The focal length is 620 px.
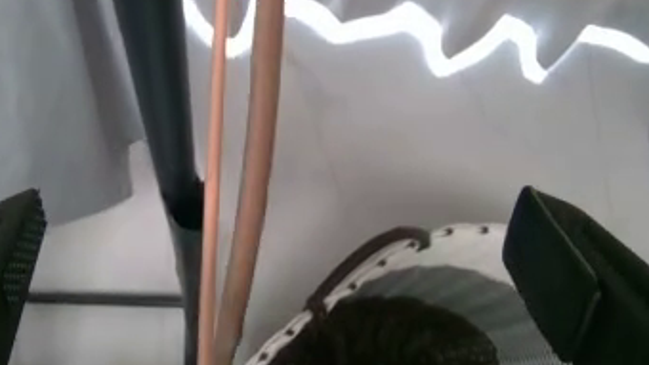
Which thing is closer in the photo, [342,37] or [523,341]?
[523,341]

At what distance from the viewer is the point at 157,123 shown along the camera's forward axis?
258 mm

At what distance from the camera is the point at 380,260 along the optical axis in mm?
590

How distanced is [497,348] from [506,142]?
444mm

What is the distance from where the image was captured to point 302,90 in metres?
1.169

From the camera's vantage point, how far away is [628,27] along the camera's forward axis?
1.248 metres

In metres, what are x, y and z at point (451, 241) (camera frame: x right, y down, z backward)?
(0.124, 0.061, -0.645)

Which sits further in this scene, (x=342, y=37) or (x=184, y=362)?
(x=342, y=37)

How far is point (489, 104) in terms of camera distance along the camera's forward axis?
1231mm

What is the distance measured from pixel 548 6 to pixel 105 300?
91.2 cm

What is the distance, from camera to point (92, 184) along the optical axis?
583mm

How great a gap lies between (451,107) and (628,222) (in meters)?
0.388

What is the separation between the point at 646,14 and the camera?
47.64 inches

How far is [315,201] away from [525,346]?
0.423 meters

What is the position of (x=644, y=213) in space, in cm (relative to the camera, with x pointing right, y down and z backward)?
(58.5, 6.0, -124.0)

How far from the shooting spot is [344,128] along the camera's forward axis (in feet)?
3.818

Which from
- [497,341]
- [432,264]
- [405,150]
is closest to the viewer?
[432,264]

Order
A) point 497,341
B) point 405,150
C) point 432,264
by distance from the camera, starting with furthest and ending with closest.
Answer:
point 405,150 → point 497,341 → point 432,264

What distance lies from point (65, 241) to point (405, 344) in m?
0.593

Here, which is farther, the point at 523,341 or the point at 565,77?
the point at 565,77

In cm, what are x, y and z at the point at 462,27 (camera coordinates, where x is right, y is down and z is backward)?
(24.4, -27.9, -119.2)

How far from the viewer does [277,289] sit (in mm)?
1042

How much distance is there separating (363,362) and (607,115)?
68.6 cm
